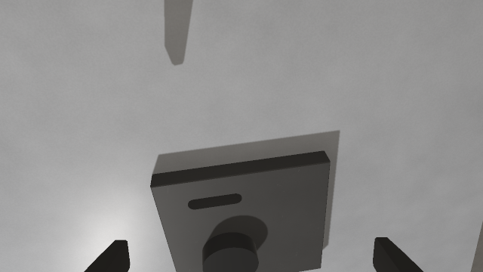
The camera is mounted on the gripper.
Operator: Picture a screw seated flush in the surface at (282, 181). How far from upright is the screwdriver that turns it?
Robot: about 0 degrees
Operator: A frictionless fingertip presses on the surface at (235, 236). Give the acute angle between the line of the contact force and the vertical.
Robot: about 90 degrees
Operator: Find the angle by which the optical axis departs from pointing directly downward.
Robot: about 34 degrees
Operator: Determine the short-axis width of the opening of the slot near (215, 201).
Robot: about 0.8 cm
